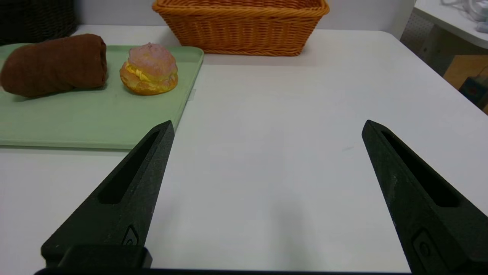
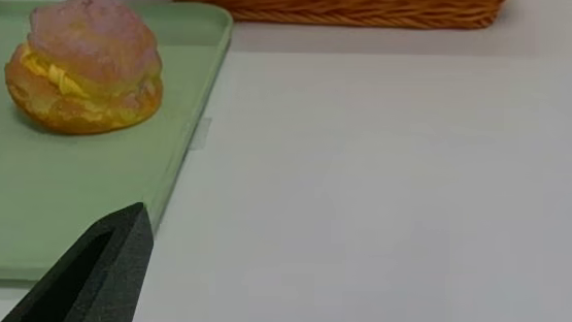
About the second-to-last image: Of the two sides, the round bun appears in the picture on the left.
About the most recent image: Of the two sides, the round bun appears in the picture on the left.
